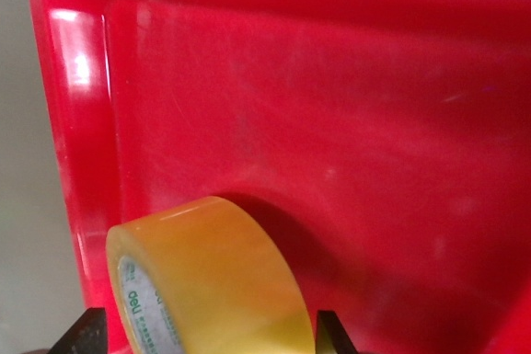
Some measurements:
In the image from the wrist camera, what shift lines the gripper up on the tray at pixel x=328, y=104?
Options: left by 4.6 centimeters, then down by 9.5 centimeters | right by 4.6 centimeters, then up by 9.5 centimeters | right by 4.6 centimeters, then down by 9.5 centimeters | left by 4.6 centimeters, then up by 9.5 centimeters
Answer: right by 4.6 centimeters, then up by 9.5 centimeters
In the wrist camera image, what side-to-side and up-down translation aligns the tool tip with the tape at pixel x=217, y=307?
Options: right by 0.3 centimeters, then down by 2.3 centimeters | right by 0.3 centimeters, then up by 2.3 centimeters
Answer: right by 0.3 centimeters, then up by 2.3 centimeters
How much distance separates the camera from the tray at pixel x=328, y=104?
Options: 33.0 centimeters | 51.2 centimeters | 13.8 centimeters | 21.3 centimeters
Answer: 13.8 centimeters
